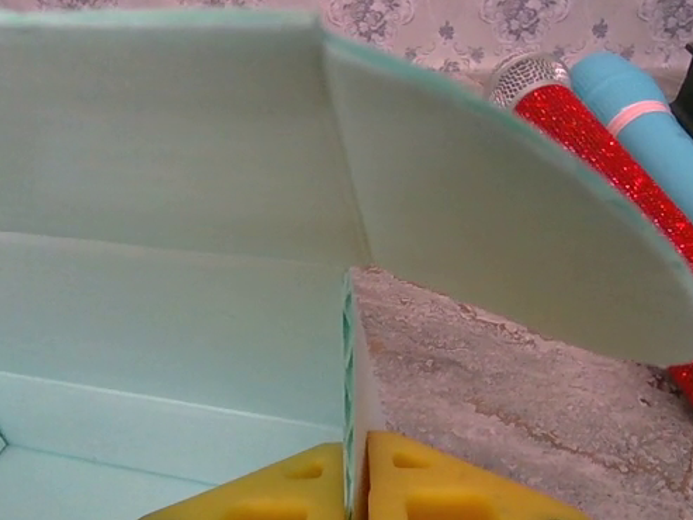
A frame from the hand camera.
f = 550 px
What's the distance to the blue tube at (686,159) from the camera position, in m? 0.252 m
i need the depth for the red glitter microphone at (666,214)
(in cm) 22.2 cm
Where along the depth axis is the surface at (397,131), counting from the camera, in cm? 5.9 cm
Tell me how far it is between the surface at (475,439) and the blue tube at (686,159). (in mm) 167 mm
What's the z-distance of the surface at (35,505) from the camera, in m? 0.188 m
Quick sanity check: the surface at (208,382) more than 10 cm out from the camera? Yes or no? Yes
